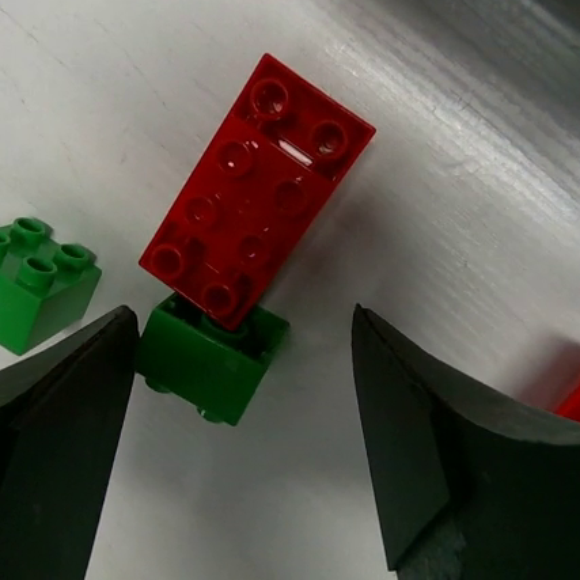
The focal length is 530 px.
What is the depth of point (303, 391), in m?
0.16
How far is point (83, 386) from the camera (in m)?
0.11
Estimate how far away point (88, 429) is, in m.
0.11
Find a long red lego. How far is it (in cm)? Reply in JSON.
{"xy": [256, 186], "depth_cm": 12.9}
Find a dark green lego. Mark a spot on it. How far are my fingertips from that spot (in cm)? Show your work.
Where the fingertips would meet: at (244, 321), depth ≈ 14.9 cm
Dark green lego: at (212, 357), depth ≈ 13.3 cm
Ahead = object depth − fingertip depth = 13.3 − 14.9 = -1.6 cm
Right of the fingertips ≈ -0.7 cm
Down from the fingertips ≈ 0.7 cm
Distance = √(ahead² + right² + down²) = √((-1.6)² + (-0.7)² + 0.7²) = 1.9 cm
